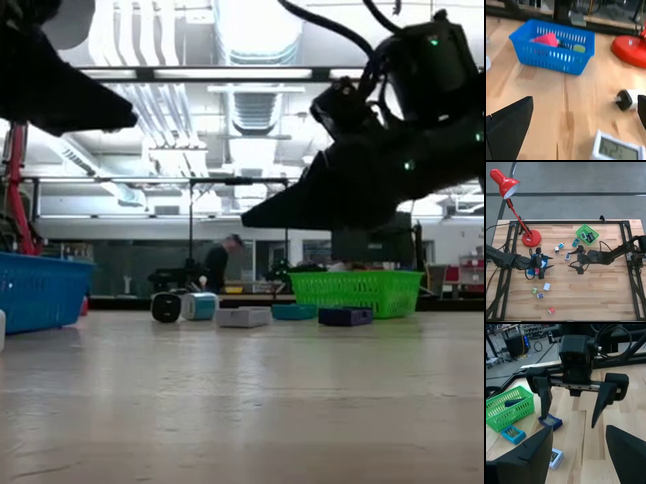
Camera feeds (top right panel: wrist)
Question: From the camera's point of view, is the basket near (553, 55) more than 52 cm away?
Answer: No

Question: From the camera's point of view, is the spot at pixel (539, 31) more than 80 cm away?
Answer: No

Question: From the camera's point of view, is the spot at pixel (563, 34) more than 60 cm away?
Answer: No

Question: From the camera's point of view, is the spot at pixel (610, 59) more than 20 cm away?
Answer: Yes

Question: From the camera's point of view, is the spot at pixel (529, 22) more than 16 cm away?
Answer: Yes

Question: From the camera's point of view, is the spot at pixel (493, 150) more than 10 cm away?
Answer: No

